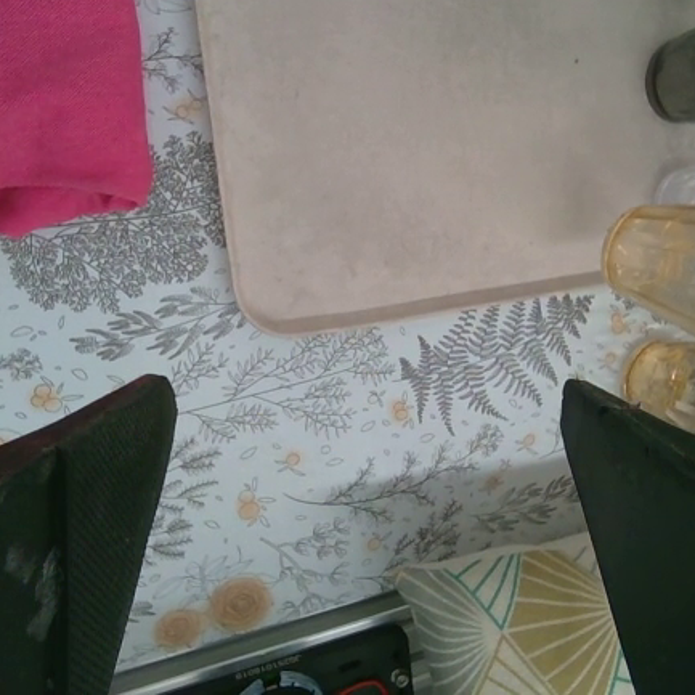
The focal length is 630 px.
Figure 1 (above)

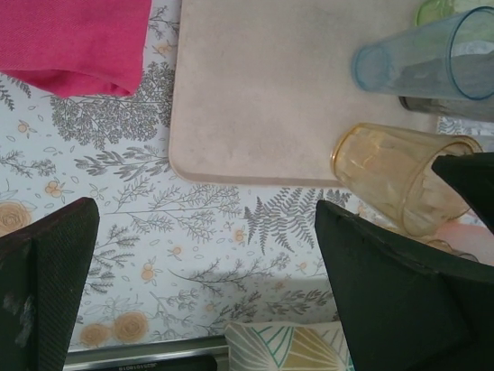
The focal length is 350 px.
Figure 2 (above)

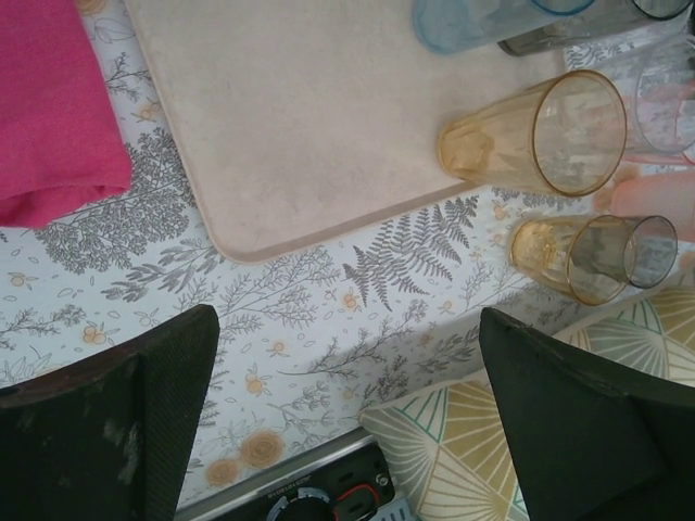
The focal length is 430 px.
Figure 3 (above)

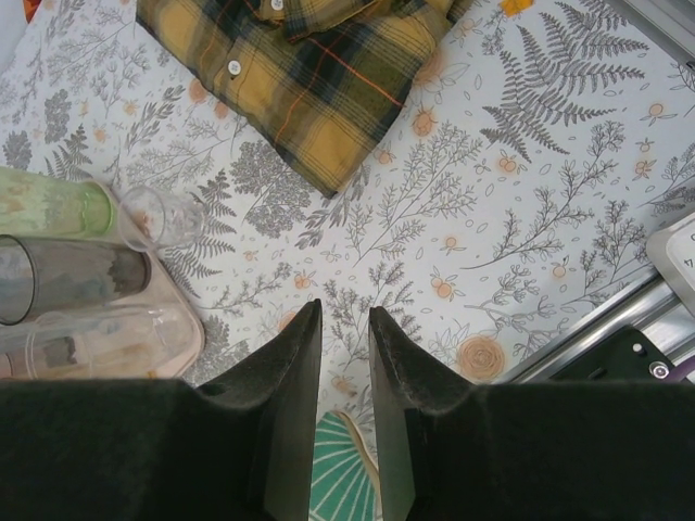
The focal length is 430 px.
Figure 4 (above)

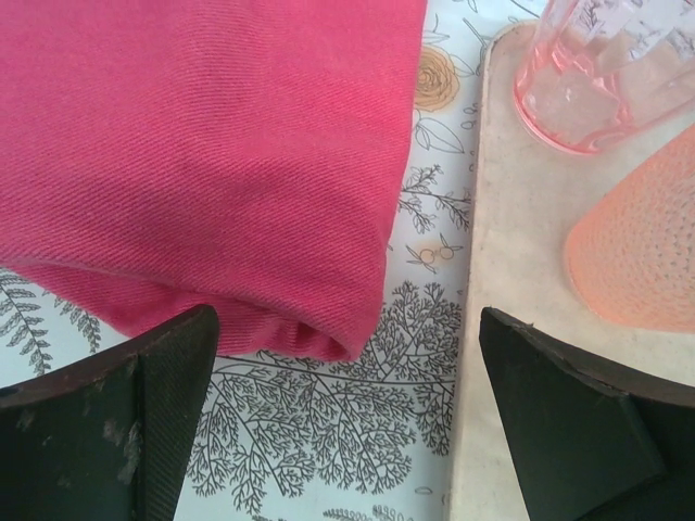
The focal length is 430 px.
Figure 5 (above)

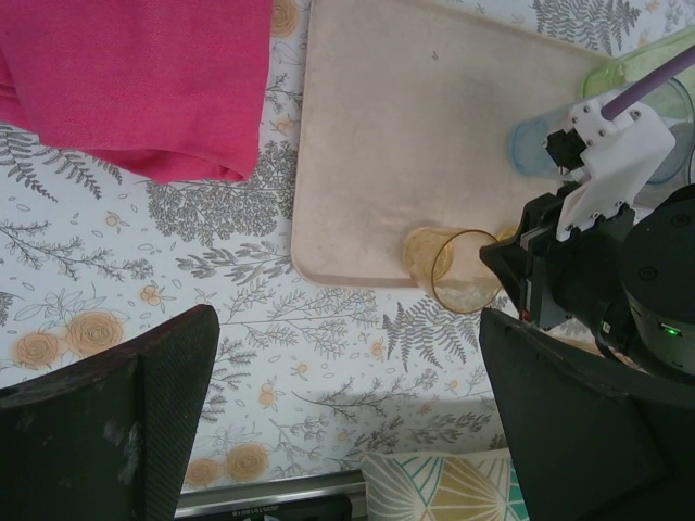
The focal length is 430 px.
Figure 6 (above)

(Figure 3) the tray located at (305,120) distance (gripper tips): 25.5 cm
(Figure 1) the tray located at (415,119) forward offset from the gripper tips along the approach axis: 26.7 cm
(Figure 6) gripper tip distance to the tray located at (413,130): 30.5 cm
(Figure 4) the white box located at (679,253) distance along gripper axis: 10.2 cm
